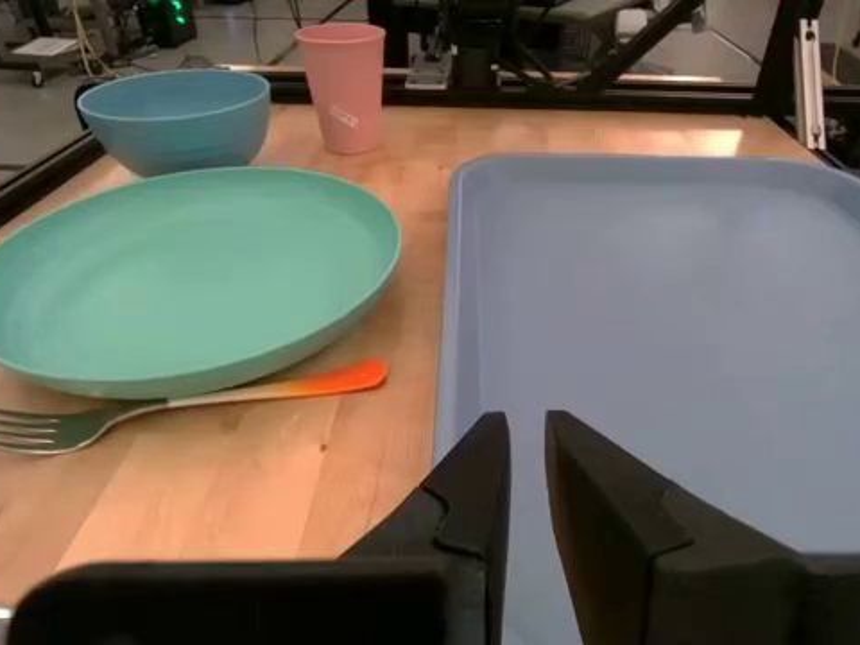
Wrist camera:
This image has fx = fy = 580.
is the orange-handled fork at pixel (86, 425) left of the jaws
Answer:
Yes
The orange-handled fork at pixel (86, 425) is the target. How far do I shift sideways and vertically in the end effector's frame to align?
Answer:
0.204 m to the left, then 0.090 m down
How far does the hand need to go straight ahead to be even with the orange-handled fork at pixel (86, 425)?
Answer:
0.160 m
